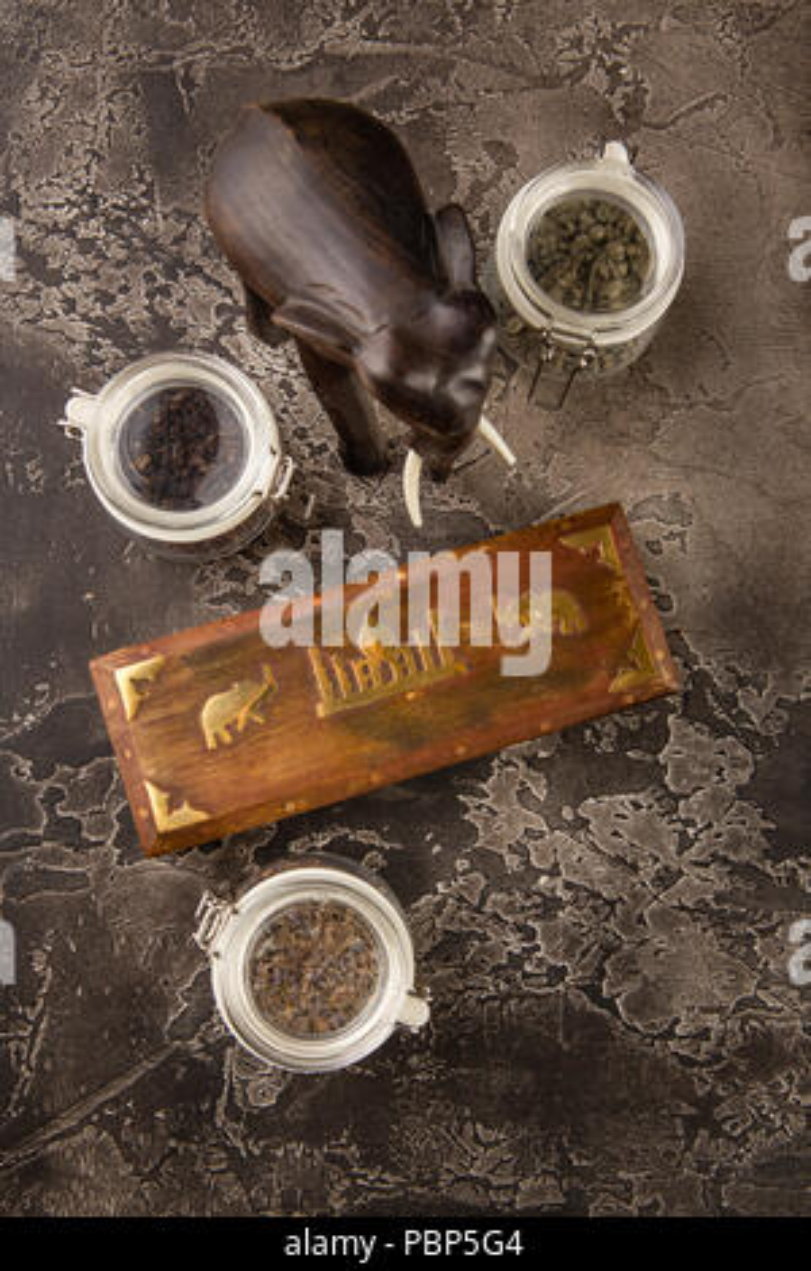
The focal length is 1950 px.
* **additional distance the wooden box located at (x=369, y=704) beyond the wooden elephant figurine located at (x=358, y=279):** 138 millimetres
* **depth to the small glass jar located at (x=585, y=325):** 853 millimetres
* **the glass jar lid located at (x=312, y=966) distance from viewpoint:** 863 millimetres
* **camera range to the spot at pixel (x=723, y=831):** 905 millimetres
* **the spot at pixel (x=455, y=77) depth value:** 914 millimetres
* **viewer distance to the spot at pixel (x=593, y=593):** 865 millimetres
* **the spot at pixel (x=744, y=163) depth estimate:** 913 millimetres
